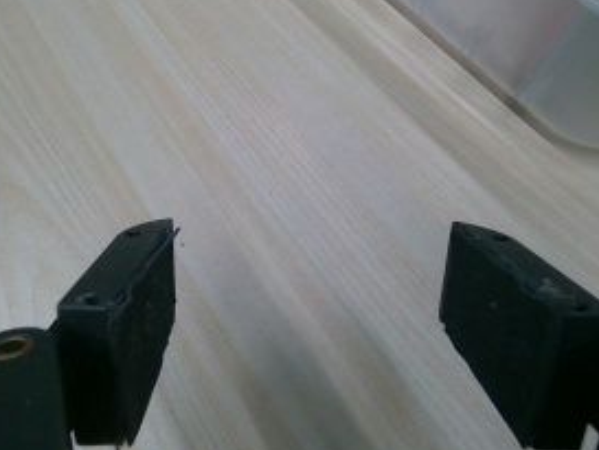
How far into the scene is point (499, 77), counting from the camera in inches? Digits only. 6.4
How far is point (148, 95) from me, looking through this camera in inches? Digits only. 6.7
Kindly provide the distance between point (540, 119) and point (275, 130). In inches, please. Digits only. 3.4
